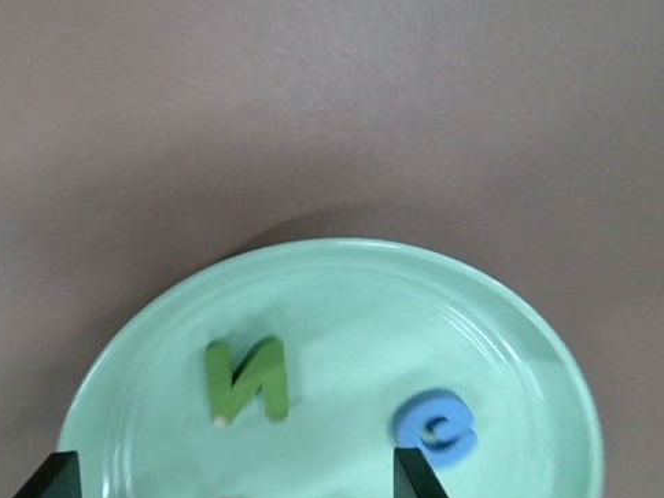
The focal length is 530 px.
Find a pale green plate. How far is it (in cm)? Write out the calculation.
Position in the image: (380, 324)
Edge pixels: (67, 416), (596, 416)
Size in pixels = 596 - 67 = 529 px
Physical size ≈ 18.5 cm
Depth = focal length * physical size / size in pixels = 530 * 18.5 / 529 = 18.5 cm
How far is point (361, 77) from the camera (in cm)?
18.2
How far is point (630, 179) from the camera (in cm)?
19.2
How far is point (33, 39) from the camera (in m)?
0.177
